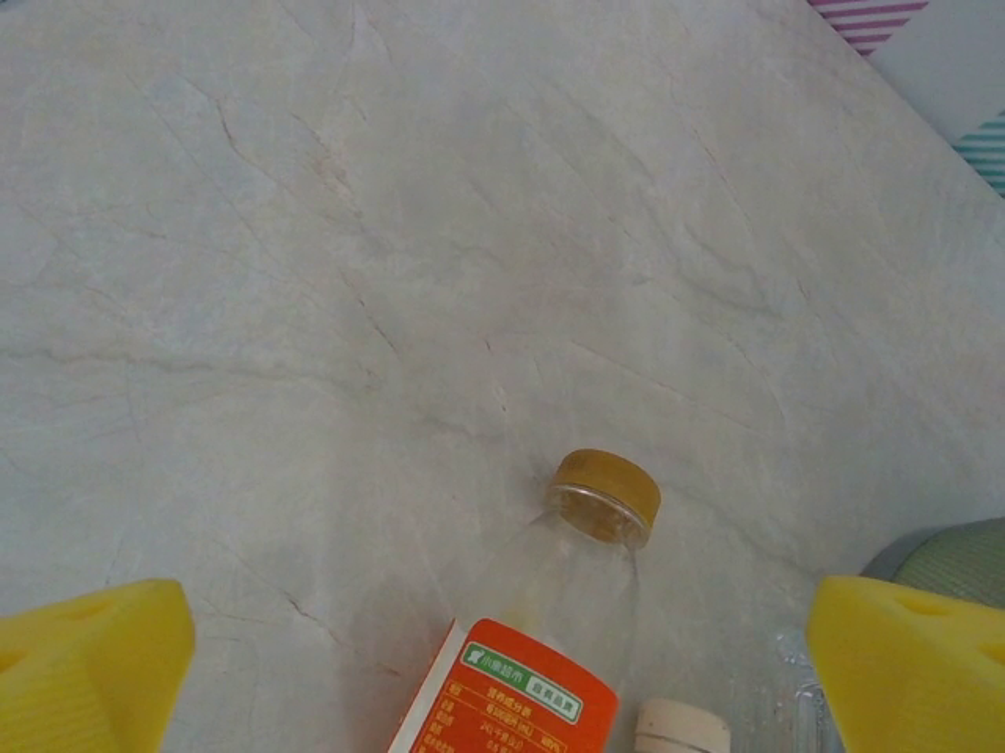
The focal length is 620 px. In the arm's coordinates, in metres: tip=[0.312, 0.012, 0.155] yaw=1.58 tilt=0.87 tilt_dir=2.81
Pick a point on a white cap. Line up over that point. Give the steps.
White cap: pixel (683, 730)
Going straight down, the gripper lands at: (349, 608)
Offset right in the image ≈ 0.115 m
Offset up in the image ≈ -0.041 m
Image right, in the arm's axes = (cos(yaw), sin(yaw)) = (cos(1.58), sin(1.58)) = (-0.009, 1.000)
Image up, in the arm's axes = (-sin(yaw), cos(yaw)) = (-1.000, -0.009)
Move = offset right × image right + offset up × image up = 0.115 × (-0.009, 1.000) + (-0.041) × (-1.000, -0.009) = (0.040, 0.115) m
Target = tip + move = (0.312, 0.012) + (0.040, 0.115) = (0.352, 0.127) m
Length of the move = √(0.040² + 0.115²) = 0.122 m
Lined up already (within 0.02 m)? 0.122 ≥ 0.02, so no
